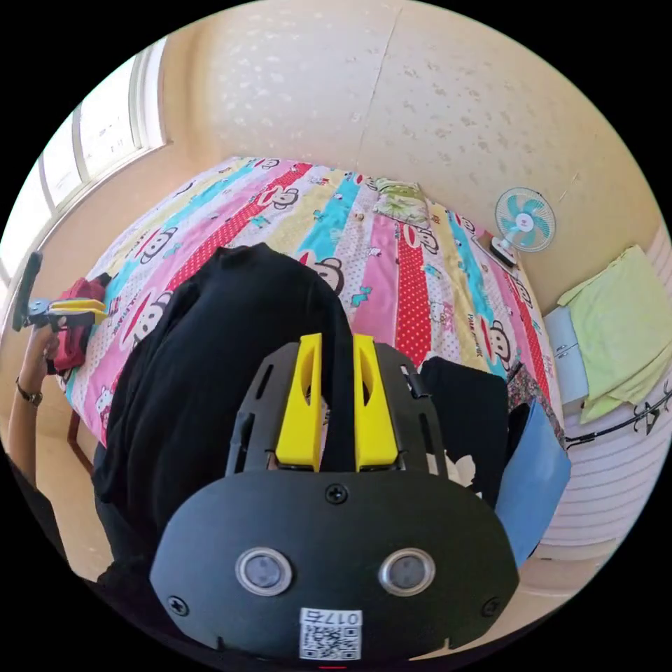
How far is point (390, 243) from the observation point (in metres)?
0.77

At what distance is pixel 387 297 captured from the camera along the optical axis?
631 mm

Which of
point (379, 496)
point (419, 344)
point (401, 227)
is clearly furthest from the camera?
point (401, 227)

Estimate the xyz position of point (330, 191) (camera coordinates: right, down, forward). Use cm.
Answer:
(-4.2, -83.4, 90.2)

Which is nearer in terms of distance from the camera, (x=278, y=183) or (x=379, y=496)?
(x=379, y=496)

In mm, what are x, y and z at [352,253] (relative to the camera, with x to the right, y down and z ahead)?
(56, -339, 702)

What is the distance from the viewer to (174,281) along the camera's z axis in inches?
20.39

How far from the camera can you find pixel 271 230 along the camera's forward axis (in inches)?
26.86

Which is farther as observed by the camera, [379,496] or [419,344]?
[419,344]

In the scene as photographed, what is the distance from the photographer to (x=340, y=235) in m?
0.74

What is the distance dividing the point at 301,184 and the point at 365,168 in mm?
510

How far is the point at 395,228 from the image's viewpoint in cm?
83.8

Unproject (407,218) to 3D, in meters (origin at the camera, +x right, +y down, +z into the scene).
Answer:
(0.362, -0.644, 0.873)

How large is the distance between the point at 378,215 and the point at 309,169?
0.67 metres

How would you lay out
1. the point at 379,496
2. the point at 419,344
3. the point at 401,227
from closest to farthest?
the point at 379,496 → the point at 419,344 → the point at 401,227

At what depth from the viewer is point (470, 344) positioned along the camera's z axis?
24.25 inches

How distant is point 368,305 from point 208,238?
68.3 centimetres

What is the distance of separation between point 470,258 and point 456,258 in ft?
0.41

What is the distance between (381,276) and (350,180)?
87.0 cm

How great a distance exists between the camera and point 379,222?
0.84m

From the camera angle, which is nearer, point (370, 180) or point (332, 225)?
point (332, 225)

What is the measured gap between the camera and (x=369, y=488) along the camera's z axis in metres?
0.05

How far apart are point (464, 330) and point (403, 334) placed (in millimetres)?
274
